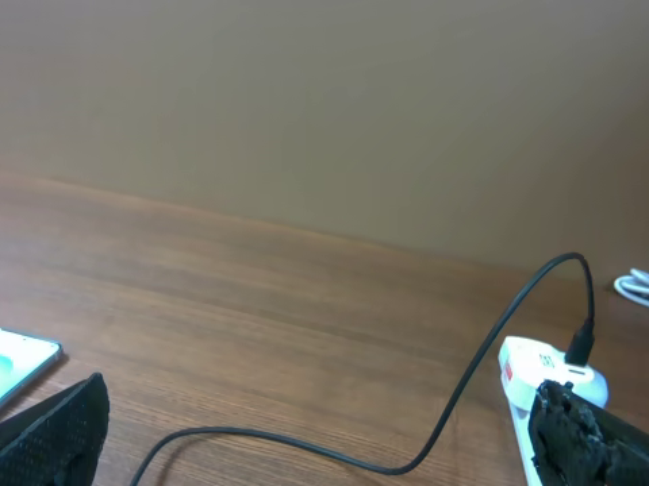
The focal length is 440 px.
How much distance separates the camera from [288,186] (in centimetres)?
62.0

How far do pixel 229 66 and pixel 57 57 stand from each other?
0.824 ft

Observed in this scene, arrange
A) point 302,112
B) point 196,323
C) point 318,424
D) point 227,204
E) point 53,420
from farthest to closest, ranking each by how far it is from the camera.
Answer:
point 227,204 → point 302,112 → point 196,323 → point 318,424 → point 53,420

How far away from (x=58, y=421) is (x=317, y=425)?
26.9 cm

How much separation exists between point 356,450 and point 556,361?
0.540 ft

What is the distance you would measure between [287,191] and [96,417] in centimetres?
54.3

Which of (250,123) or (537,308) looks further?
(250,123)

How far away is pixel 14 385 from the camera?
1.011 feet

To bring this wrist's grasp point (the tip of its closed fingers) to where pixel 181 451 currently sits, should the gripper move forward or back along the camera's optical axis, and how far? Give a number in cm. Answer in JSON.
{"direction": "forward", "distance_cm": 19.2}

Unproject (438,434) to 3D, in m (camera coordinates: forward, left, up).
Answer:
(0.329, -0.086, -0.144)

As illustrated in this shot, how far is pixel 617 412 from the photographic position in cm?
37.8

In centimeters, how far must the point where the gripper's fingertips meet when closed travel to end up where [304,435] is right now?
24.0

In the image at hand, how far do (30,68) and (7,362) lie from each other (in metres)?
0.479

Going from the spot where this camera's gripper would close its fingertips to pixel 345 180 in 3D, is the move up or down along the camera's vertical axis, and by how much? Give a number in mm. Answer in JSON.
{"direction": "up", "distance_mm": 121}

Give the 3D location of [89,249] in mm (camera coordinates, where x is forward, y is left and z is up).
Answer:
(506, 274, -7)

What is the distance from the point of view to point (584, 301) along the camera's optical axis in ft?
1.812

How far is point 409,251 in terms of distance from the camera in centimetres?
61.5

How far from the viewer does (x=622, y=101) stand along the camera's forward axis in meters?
0.507

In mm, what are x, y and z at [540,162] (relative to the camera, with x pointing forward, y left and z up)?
(551, -271, 101)

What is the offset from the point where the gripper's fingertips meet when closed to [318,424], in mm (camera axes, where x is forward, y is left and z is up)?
(227, 3, -99)

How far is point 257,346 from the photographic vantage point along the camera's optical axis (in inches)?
15.45

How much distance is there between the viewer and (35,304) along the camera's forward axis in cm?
40.2

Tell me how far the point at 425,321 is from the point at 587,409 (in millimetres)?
393

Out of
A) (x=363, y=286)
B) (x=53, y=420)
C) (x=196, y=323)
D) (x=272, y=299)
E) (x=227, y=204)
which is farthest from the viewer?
(x=227, y=204)

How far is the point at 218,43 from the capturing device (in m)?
0.555

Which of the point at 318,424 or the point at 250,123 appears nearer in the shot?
the point at 318,424

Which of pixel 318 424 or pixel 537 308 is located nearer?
pixel 318 424
